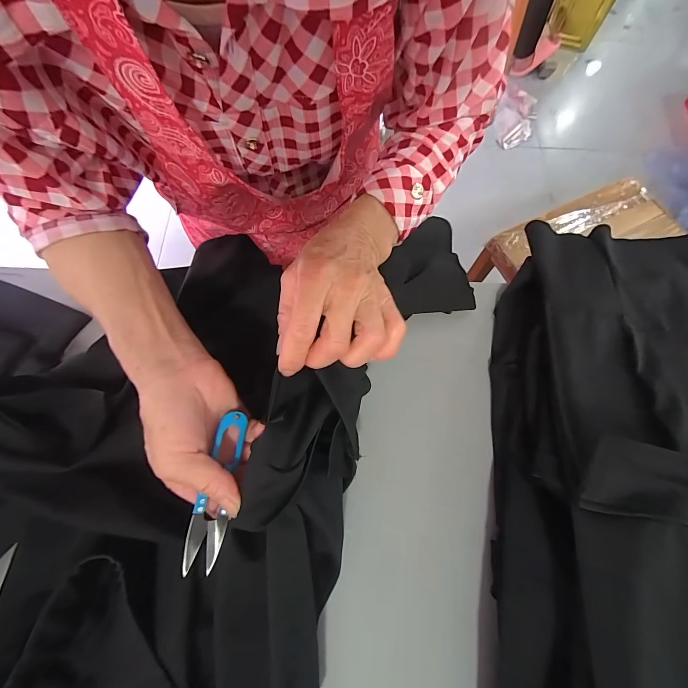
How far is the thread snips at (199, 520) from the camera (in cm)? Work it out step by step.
Endpoints: (226, 413), (184, 577)
Real size ≈ 11.6 cm
Apparent size = √((226 - 184)² + (577 - 413)²) = 169 px
Focal length ≈ 330 px
Depth = focal length · real size / apparent size = 330 · 11.6 / 169 = 22.7 cm
